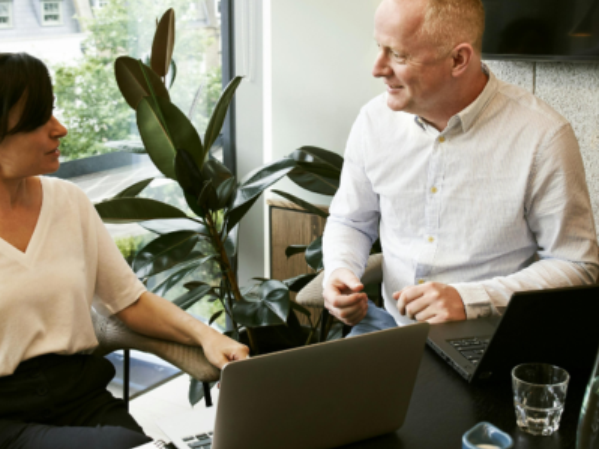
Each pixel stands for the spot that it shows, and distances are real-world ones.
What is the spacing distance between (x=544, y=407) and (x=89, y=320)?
0.99m

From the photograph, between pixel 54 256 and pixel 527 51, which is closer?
pixel 54 256

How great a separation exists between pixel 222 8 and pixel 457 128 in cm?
180

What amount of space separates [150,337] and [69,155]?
1306 millimetres

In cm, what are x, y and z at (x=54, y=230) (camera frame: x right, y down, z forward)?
(-51, 1, 176)

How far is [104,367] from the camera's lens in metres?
1.82

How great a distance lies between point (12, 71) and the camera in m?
1.65

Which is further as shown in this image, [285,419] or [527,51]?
[527,51]

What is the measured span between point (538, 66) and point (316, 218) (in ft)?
3.45

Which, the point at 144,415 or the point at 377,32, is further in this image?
the point at 144,415

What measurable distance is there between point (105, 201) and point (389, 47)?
104cm

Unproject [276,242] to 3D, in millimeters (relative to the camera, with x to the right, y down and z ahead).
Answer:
(-94, 73, 3517)

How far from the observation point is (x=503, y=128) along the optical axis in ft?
6.47

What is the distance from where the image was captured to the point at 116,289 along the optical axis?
187 centimetres

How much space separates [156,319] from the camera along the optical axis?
1.84 meters

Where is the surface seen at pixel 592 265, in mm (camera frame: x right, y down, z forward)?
(654, 90, 1897)

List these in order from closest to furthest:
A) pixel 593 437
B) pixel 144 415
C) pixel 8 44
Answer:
pixel 593 437 < pixel 8 44 < pixel 144 415

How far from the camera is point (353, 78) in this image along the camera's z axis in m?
3.26

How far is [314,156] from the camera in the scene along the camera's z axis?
9.34 feet

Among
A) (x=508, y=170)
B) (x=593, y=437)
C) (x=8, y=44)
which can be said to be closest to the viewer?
(x=593, y=437)

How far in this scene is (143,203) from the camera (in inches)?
102

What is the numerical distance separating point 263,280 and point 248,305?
264 millimetres

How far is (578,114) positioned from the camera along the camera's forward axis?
268 cm
